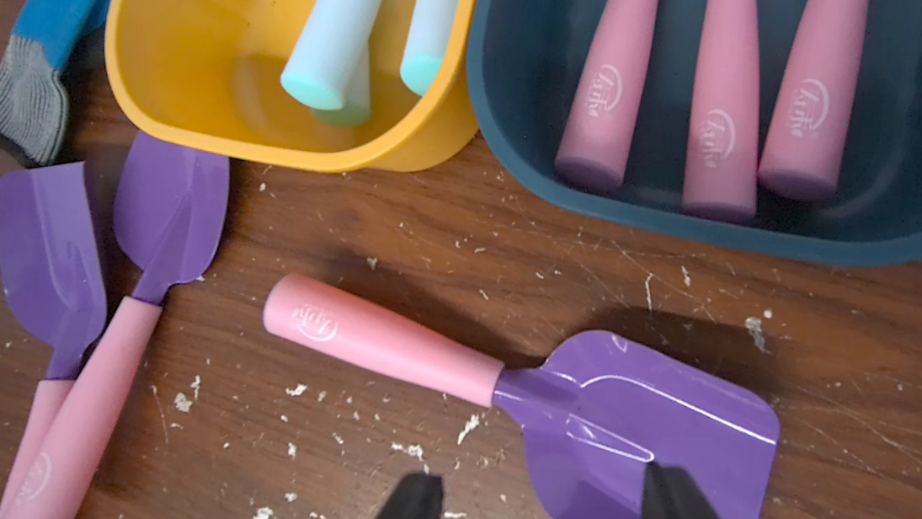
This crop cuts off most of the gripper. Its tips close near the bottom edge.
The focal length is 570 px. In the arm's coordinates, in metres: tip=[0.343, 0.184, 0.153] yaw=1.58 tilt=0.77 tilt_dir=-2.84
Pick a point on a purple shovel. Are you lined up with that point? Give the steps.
Purple shovel: at (611, 409)
Going straight down, the gripper lands at: (613, 420)
Error right in the picture ≈ 0.000 m
Error up in the picture ≈ 0.004 m
Picture right, in the arm's axes = (cos(yaw), sin(yaw)) = (cos(1.58), sin(1.58)) = (-0.009, 1.000)
Picture up, in the arm's axes = (-sin(yaw), cos(yaw)) = (-1.000, -0.009)
Move = error right · picture right + error up · picture up = 0.000 · (-0.009, 1.000) + 0.004 · (-1.000, -0.009) = (-0.004, 0.000) m
Goal = tip + move = (0.343, 0.184) + (-0.004, 0.000) = (0.339, 0.184) m
Length of the move = √((-0.004)² + 0.000²) = 0.004 m
Lined up (within 0.02 m)? 0.004 < 0.02, so yes
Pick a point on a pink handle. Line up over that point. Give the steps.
Pink handle: at (314, 314)
Going straight down, the gripper lands at: (613, 420)
Error right in the picture ≈ -0.120 m
Error up in the picture ≈ 0.035 m
Picture right, in the arm's axes = (cos(yaw), sin(yaw)) = (cos(1.58), sin(1.58)) = (-0.009, 1.000)
Picture up, in the arm's axes = (-sin(yaw), cos(yaw)) = (-1.000, -0.009)
Move = error right · picture right + error up · picture up = -0.120 · (-0.009, 1.000) + 0.035 · (-1.000, -0.009) = (-0.034, -0.120) m
Goal = tip + move = (0.343, 0.184) + (-0.034, -0.120) = (0.309, 0.064) m
Length of the move = √((-0.034)² + (-0.120)²) = 0.125 m
Lined up before moving (within 0.02 m)? 0.125 ≥ 0.02, so no
